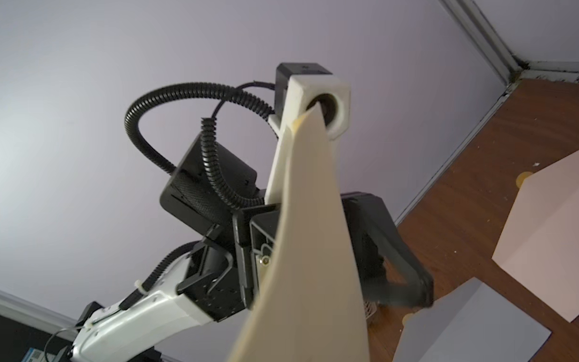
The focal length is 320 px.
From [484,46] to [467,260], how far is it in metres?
0.40

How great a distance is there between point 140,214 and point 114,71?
261 millimetres

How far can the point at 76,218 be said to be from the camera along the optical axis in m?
0.64

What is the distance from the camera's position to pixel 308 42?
2.063 feet

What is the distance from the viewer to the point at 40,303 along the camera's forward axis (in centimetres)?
67.3

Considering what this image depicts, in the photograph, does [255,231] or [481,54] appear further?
[481,54]

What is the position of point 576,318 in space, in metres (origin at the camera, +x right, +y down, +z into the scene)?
(0.356, 0.161, 0.395)

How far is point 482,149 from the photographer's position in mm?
705

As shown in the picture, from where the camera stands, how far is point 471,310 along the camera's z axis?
1.662 feet

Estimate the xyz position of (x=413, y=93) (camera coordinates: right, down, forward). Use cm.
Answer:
(25.2, -16.2, 68.1)

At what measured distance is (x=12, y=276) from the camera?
25.62 inches

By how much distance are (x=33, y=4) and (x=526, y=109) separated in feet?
3.02

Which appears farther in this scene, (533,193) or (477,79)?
(477,79)

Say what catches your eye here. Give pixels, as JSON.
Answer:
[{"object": "cream envelope", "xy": [309, 274]}]

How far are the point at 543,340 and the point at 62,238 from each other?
845 mm

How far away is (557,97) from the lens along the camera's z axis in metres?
0.63

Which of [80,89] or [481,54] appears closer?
[80,89]

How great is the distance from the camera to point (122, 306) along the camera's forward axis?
0.36 m
